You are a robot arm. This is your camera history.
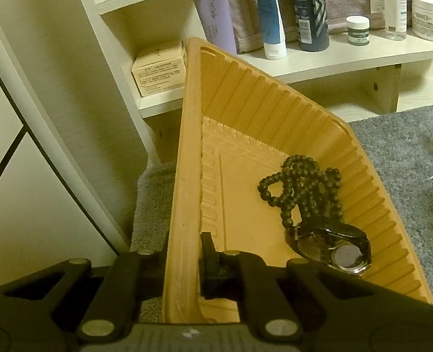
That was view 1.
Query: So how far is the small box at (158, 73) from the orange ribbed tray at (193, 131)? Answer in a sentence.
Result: A string stretched from the small box at (158, 73) to the orange ribbed tray at (193, 131) would measure 210 mm.
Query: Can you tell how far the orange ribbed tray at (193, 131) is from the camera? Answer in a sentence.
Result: The distance from the camera to the orange ribbed tray at (193, 131) comes out to 165 mm.
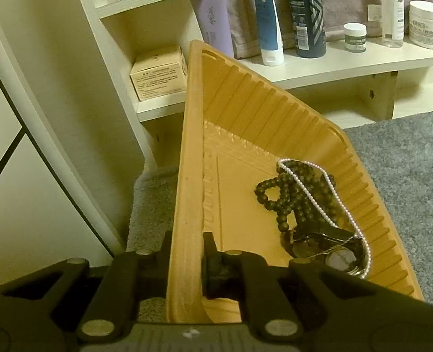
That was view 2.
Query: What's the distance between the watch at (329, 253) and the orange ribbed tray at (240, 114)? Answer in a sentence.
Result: The distance from the watch at (329, 253) to the orange ribbed tray at (240, 114) is 156 mm.
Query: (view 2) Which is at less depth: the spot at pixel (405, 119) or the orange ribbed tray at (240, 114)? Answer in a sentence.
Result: Weighing the spot at pixel (405, 119) against the orange ribbed tray at (240, 114) for camera distance, the nearer is the orange ribbed tray at (240, 114).
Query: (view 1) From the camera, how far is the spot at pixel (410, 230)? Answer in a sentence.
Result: The spot at pixel (410, 230) sits 264 mm from the camera.
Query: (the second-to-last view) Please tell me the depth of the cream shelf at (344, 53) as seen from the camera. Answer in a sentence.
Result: The estimated depth of the cream shelf at (344, 53) from the camera is 341 mm.
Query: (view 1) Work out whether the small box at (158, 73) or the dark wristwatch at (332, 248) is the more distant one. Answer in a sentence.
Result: As for the small box at (158, 73) and the dark wristwatch at (332, 248), the farther away is the small box.
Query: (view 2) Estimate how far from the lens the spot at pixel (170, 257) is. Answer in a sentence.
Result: The spot at pixel (170, 257) sits 103 mm from the camera.
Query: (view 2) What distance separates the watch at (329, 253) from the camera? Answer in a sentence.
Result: From the lens, the watch at (329, 253) is about 233 mm away.
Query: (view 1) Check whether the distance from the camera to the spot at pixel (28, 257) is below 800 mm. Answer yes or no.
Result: Yes.
